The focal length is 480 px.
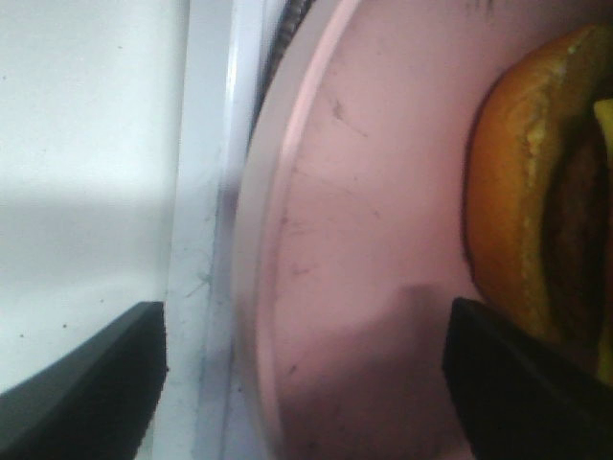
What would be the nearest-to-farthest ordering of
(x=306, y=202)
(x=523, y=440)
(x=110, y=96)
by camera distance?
1. (x=523, y=440)
2. (x=306, y=202)
3. (x=110, y=96)

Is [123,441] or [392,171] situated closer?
[123,441]

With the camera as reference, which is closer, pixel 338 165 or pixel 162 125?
pixel 338 165

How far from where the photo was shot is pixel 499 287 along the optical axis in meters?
0.15

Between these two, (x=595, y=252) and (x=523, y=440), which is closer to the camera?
(x=523, y=440)

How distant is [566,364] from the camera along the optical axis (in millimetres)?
87

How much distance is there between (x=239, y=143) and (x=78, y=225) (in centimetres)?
6.1

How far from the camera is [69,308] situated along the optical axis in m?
0.14

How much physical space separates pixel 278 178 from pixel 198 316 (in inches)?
2.16

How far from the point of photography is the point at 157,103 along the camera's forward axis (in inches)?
5.85

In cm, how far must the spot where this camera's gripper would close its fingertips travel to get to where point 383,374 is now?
3.4

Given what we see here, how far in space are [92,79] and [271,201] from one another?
8.6 cm

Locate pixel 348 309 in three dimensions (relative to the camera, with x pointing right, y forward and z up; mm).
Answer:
(11, 132, -27)

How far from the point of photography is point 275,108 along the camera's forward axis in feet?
0.29

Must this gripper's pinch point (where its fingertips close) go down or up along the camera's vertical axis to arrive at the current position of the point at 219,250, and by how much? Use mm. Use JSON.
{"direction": "up", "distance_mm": 22}

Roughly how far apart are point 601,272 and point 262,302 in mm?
98

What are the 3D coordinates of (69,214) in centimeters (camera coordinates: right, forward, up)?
(-6.9, 14.0, -0.1)

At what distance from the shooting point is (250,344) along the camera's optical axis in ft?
0.29

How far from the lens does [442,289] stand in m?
0.16

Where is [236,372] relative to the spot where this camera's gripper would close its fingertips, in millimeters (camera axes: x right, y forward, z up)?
(-18, 3, -10)

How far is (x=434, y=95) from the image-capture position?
141 millimetres

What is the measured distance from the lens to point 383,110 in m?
0.13

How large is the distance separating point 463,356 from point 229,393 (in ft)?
0.19

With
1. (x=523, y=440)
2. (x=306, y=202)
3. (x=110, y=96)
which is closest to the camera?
(x=523, y=440)

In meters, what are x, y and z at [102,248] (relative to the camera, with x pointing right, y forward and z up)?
(-0.062, 0.147, -0.011)

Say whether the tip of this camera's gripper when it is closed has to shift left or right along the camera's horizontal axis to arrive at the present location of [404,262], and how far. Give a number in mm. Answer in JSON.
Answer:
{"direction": "right", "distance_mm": 30}
